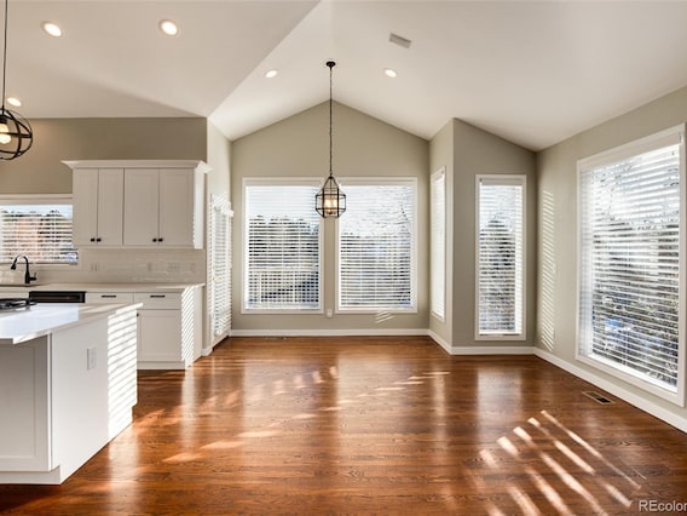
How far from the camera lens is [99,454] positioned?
8.93 ft

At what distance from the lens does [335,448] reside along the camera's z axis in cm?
287

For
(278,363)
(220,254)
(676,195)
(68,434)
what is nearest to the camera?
(68,434)

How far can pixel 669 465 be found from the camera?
271 centimetres

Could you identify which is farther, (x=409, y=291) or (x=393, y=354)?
(x=409, y=291)

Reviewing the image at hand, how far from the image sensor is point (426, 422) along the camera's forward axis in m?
3.34

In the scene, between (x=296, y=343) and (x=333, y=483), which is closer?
(x=333, y=483)

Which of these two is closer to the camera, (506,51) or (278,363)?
(506,51)

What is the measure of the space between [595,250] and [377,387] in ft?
8.84

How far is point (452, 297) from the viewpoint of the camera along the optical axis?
18.1 ft

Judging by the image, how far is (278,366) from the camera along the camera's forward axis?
4.91 metres

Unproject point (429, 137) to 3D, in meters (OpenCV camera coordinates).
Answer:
(1.34, -1.87, 6.54)

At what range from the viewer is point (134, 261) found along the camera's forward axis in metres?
5.24

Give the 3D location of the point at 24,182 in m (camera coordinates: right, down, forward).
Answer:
(-4.13, -0.98, 5.27)

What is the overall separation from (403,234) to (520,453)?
14.1ft

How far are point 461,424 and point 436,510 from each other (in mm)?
1191

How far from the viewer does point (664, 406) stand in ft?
11.4

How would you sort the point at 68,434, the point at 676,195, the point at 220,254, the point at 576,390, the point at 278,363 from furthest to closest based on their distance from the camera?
the point at 220,254, the point at 278,363, the point at 576,390, the point at 676,195, the point at 68,434

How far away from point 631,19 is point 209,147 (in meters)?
4.47

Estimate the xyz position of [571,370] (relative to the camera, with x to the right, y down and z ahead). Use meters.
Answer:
(2.56, 1.26, 4.79)

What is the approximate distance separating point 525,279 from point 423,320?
175 centimetres

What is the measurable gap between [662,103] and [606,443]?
275 cm

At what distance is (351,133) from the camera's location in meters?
6.67
